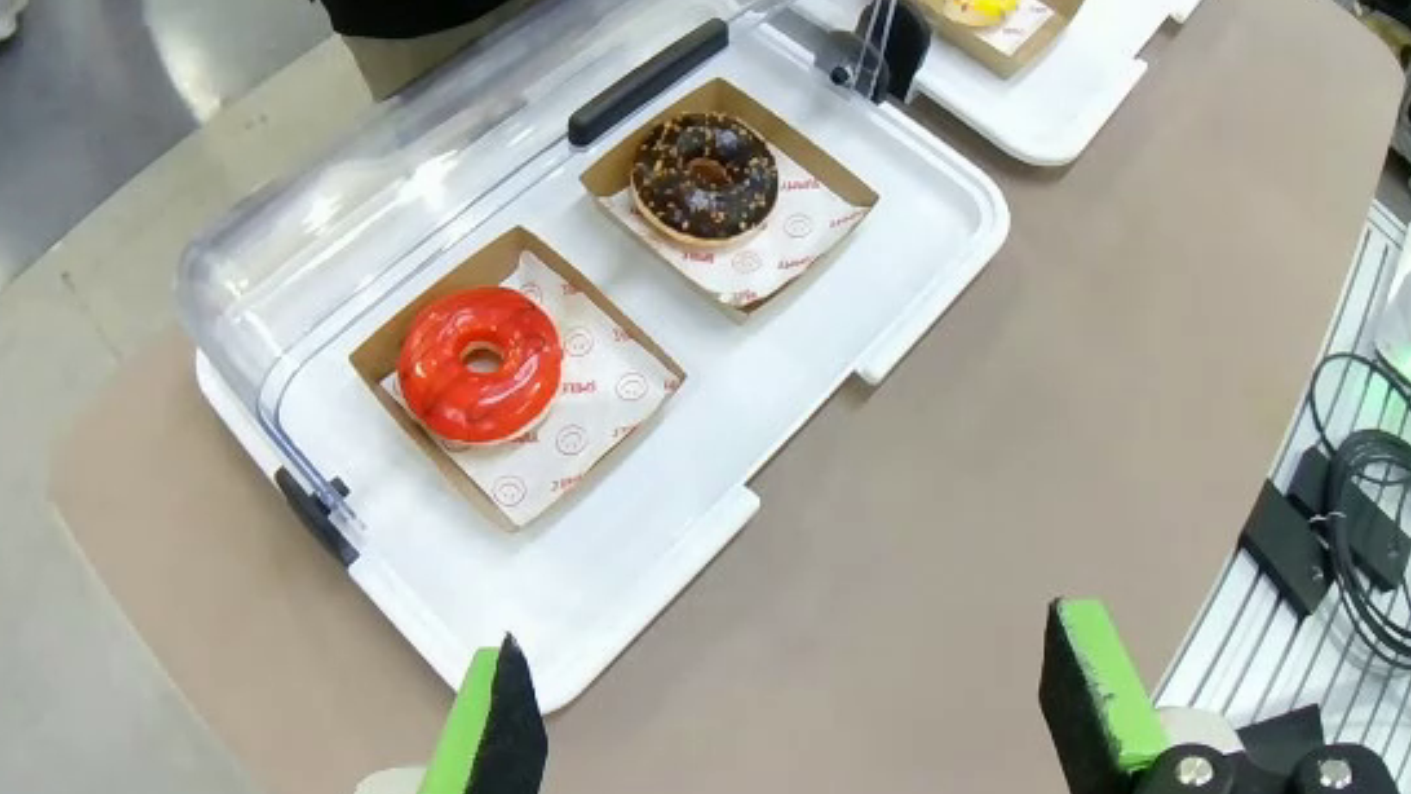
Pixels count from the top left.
Query: Calculate the distance from the shallow brown cardboard box near (x=494, y=259) to the white display tray near (x=577, y=583). (in centimetres) Roughly is fine.
Result: 19
Query: Across, is the red-glazed donut bigger than 3.6 centimetres? Return a boolean.
Result: true
